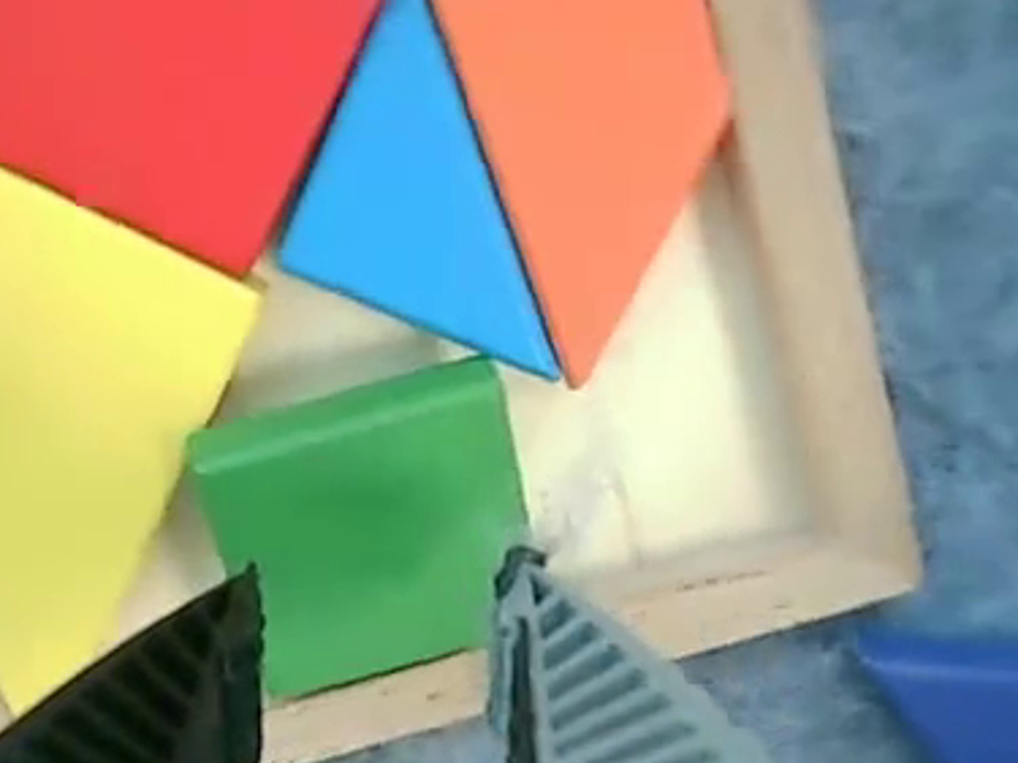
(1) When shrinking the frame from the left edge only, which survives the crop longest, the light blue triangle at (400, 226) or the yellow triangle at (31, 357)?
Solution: the light blue triangle
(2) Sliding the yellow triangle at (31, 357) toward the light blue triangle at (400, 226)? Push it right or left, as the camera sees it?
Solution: right
